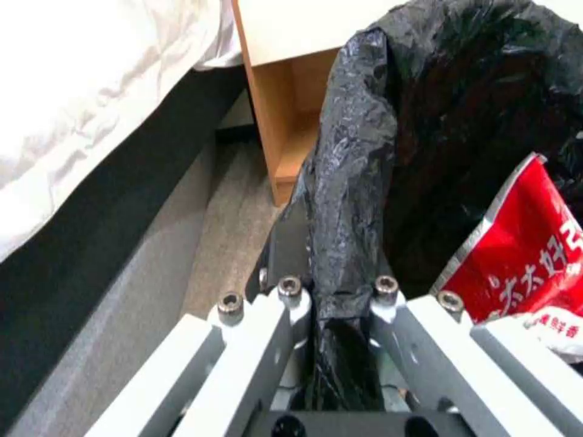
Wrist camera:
farther item, point [8, 201] vs the red-white carton at [535, 243] = point [8, 201]
camera-to-point [364, 340] distance (millimetres) = 88
deeper of point [149, 297] and point [545, 277] = point [149, 297]
depth of point [67, 373] (millimetres) = 335
lens-to-point [150, 405] distance (millimetres) = 62
point [526, 205] depth from viewpoint (millimetres) = 196
